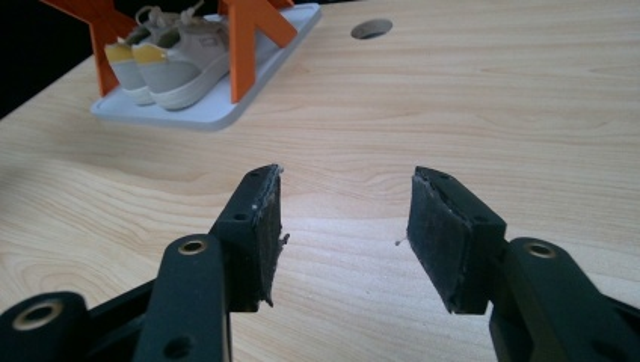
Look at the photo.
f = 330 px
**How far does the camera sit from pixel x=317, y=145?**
Approximately 27.3 cm.

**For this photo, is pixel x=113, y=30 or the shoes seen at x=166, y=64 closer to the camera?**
Looks like the shoes seen at x=166, y=64.

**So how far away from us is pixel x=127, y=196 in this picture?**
Its depth is about 29.5 cm.

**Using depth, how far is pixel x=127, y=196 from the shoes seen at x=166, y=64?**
About 13.6 cm apart.

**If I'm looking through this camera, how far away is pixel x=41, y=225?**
Somewhere near 30.1 cm.

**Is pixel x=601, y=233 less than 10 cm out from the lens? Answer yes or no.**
No.

